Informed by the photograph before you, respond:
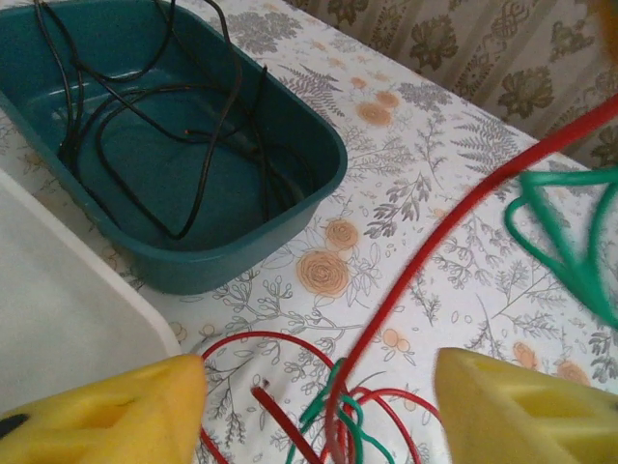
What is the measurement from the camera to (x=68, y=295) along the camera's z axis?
208 mm

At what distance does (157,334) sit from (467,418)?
0.126m

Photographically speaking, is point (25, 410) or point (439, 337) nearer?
point (25, 410)

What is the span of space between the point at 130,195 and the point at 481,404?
0.847 ft

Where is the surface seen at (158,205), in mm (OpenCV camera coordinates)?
(-110, -19, 268)

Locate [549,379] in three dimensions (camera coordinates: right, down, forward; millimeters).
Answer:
(46, 28, 72)

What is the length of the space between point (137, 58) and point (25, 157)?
12.8 centimetres

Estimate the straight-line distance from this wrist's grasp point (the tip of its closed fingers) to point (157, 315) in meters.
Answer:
0.096

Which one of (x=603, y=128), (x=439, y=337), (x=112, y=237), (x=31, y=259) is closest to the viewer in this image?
(x=112, y=237)

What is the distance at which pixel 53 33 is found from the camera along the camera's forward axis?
274 millimetres

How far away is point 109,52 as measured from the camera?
1.020ft

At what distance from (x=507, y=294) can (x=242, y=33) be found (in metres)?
0.398

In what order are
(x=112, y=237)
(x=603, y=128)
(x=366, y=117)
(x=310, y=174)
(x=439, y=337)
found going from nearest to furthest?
(x=112, y=237), (x=439, y=337), (x=310, y=174), (x=366, y=117), (x=603, y=128)

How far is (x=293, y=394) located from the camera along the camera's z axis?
21.9 centimetres

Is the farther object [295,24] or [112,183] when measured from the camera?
[295,24]

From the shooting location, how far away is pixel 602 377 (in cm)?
28.3

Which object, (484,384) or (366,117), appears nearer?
(484,384)

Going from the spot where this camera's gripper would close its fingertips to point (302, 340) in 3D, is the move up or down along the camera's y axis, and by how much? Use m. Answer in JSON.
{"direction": "down", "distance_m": 0.032}

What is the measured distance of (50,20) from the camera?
27.0 centimetres

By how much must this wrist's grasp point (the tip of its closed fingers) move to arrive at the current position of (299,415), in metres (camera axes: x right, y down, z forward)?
(-0.009, 0.069, 0.119)

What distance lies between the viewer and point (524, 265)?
33.2 cm

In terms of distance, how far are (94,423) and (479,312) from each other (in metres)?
0.277

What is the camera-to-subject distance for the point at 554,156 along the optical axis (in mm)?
457

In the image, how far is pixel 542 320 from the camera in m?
0.300

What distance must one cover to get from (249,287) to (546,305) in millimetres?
245

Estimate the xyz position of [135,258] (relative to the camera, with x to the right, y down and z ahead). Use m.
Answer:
(-0.088, 0.013, 0.187)

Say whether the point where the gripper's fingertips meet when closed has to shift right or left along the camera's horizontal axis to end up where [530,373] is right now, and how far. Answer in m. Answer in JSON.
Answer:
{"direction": "right", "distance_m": 0.042}
